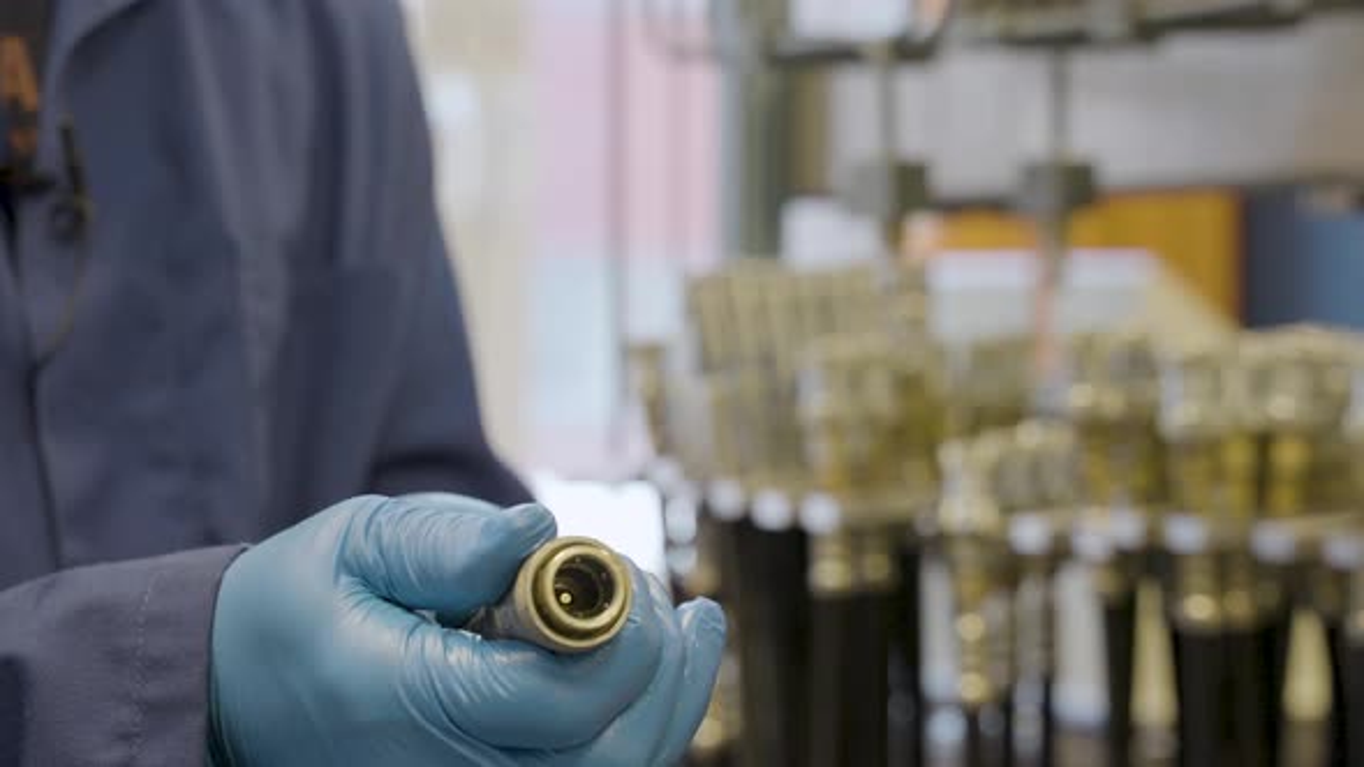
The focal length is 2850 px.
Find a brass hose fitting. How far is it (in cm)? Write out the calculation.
Position in the image: (565, 599)
Edges: (472, 629), (629, 574)
Apparent span = √((629 − 472)² + (629 − 574)²) = 166 px
Actual span ≈ 4.1 cm
Distance = focal length × actual span ÷ apparent span = 2850 × 4.1 ÷ 166 = 70.4 cm
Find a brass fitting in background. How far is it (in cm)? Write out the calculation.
Position in the image: (976, 571)
Edges: (967, 442), (986, 705)
Apparent span = √((986 − 967)² + (705 − 442)²) = 264 px
Actual span ≈ 12.5 cm
Distance = focal length × actual span ÷ apparent span = 2850 × 12.5 ÷ 264 = 134.9 cm
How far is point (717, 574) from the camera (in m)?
1.461
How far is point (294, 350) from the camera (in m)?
1.045
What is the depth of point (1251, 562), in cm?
123.6
